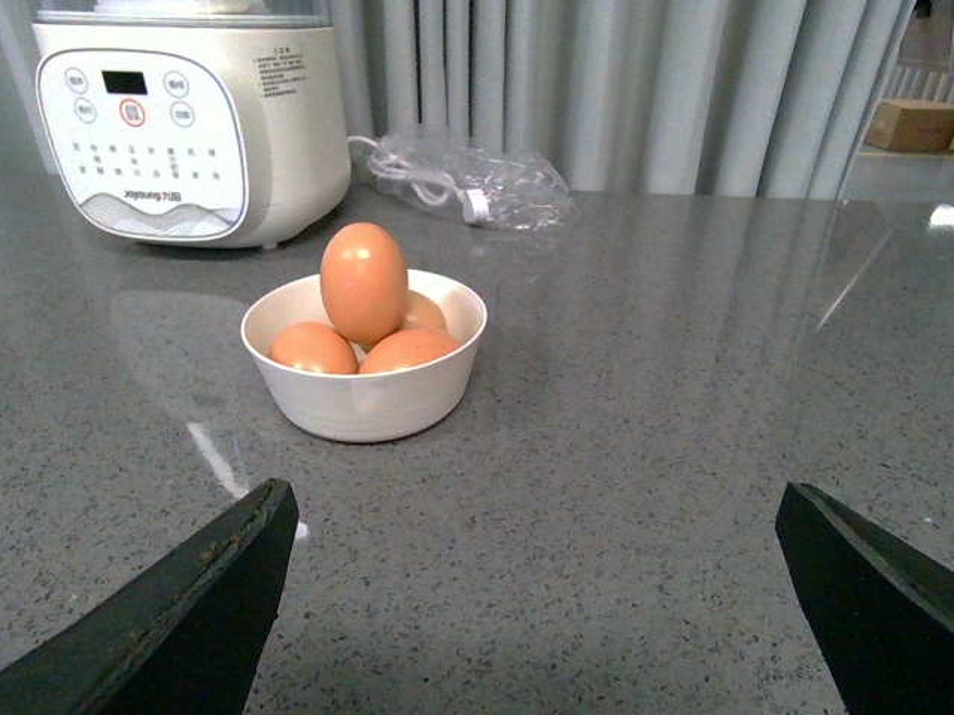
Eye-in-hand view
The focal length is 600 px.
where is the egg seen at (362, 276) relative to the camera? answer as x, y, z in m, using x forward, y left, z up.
(0.276, 0.053, 0.041)

